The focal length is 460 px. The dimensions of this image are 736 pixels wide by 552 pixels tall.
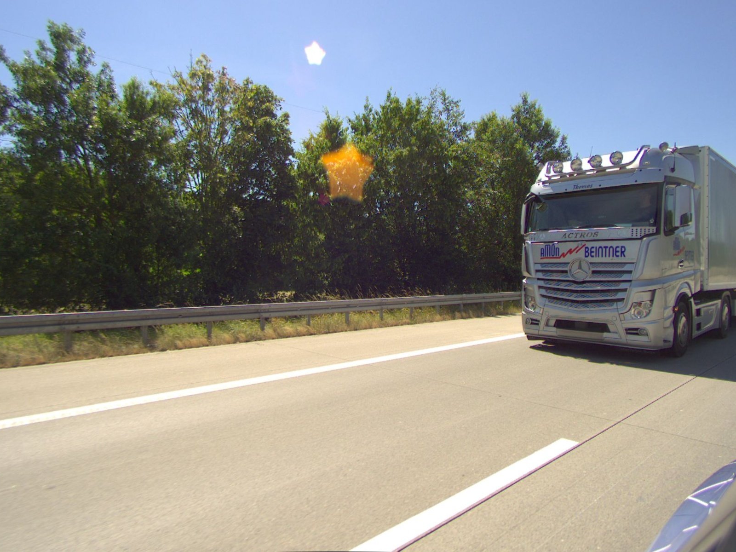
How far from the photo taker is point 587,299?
8.85 meters

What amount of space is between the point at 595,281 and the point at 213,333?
778 centimetres

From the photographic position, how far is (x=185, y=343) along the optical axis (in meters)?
8.77

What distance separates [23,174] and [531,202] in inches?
513

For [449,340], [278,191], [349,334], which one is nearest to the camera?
[449,340]

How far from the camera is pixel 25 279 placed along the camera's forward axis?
1090cm

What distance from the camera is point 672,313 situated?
807 centimetres

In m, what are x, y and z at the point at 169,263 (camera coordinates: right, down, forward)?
(-5.91, -0.37, 13.23)

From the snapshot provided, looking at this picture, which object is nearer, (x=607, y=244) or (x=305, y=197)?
(x=607, y=244)

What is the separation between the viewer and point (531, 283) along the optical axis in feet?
31.7

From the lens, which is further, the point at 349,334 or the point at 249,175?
the point at 249,175

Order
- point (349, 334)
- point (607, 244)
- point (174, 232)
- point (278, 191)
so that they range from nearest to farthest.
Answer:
point (607, 244), point (349, 334), point (174, 232), point (278, 191)

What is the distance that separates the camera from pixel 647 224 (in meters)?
7.95

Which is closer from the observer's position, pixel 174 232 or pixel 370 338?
pixel 370 338

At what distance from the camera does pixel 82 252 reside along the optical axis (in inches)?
455

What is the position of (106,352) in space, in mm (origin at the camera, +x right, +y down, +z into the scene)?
(-4623, 1296, 7774)

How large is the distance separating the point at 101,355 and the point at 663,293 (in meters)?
9.59

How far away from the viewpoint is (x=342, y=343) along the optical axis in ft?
30.5

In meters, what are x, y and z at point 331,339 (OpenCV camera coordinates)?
(-0.80, 1.32, 9.88)

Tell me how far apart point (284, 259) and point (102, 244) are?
719 cm

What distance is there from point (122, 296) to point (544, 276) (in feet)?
33.8

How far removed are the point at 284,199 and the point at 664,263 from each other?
14687mm

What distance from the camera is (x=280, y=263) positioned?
55.4ft
